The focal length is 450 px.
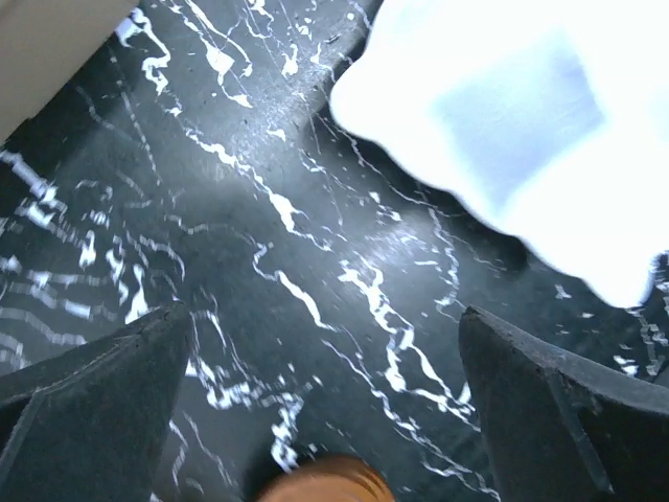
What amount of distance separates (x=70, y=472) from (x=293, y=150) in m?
0.27

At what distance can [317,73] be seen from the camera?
319 mm

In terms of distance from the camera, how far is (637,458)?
64 mm

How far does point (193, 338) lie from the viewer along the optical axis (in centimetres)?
32.7

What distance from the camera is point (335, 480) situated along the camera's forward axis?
327 mm

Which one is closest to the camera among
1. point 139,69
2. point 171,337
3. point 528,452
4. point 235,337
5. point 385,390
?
point 528,452

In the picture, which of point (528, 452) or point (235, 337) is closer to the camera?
point (528, 452)

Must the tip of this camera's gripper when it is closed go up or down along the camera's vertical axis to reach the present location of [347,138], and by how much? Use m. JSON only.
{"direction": "up", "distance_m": 0.101}

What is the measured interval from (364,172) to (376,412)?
0.628 feet

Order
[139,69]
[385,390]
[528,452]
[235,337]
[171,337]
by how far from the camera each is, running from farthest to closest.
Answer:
[385,390], [235,337], [139,69], [171,337], [528,452]

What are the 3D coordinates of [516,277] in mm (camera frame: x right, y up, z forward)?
(150, -22, 372)

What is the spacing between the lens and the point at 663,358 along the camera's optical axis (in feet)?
1.36

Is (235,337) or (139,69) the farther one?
(235,337)

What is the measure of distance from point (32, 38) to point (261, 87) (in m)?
0.14

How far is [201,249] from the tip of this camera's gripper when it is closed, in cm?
19.4

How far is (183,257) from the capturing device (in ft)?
1.04

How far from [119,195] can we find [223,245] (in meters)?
0.08

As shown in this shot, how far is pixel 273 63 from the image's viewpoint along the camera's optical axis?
1.026 feet

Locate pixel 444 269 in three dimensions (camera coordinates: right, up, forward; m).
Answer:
(0.087, -0.014, 0.359)

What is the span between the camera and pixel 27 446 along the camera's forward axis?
0.07m

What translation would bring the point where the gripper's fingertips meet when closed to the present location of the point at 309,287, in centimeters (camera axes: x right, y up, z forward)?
(-1.5, -0.8, 19.0)

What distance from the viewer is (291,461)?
0.35 metres

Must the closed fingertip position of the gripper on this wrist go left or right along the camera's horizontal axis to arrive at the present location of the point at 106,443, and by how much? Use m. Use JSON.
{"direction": "left", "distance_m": 0.044}

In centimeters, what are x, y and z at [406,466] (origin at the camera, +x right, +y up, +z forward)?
(6.0, -18.1, 37.6)

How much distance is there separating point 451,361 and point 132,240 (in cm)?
26.2

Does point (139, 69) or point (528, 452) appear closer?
point (528, 452)

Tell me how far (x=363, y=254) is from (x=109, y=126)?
0.20 meters
